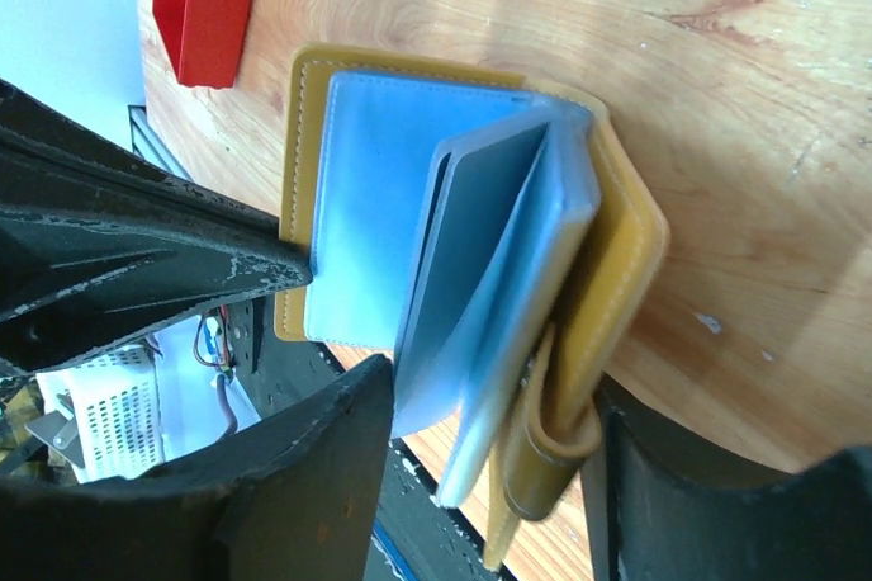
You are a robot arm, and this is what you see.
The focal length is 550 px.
Do you need to move left to be aligned with the red basket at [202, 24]?
Answer: Yep
Along the gripper's pointing direction, would the red basket lie beyond a 20 inches advance?
Answer: Nope
